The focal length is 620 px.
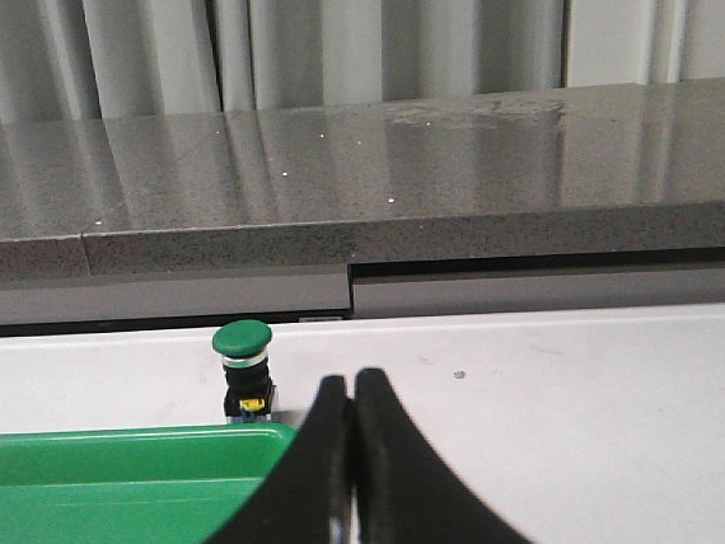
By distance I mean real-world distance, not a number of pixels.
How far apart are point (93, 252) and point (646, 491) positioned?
450mm

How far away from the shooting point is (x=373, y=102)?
1.109 metres

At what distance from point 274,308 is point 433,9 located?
74.1cm

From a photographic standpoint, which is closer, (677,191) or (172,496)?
(172,496)

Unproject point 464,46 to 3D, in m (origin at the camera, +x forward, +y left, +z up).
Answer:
(1.080, -0.177, 0.391)

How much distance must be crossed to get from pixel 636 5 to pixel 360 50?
1.486 feet

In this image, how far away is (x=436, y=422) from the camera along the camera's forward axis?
0.433 m

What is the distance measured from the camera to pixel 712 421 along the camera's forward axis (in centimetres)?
42.0

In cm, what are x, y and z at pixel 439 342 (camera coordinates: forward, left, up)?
(52.6, -6.4, -5.9)

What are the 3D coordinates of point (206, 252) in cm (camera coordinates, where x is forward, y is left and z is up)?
(53.4, 13.4, 1.7)

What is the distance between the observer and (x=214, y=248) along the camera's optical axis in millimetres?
533

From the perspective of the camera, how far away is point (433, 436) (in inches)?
16.52

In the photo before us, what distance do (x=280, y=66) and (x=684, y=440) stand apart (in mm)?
908

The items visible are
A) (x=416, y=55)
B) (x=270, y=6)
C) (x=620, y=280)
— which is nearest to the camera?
(x=620, y=280)

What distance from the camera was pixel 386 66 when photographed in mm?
1093

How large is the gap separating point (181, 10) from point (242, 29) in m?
0.105

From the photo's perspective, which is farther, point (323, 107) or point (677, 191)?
point (323, 107)

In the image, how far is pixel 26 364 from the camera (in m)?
0.536

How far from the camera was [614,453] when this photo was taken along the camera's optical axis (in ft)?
1.306

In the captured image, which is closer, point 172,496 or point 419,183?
point 172,496

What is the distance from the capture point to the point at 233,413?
1.348 feet

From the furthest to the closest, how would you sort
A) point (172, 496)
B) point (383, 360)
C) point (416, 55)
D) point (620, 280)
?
point (416, 55) > point (620, 280) > point (383, 360) > point (172, 496)

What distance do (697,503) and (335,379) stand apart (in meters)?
0.331
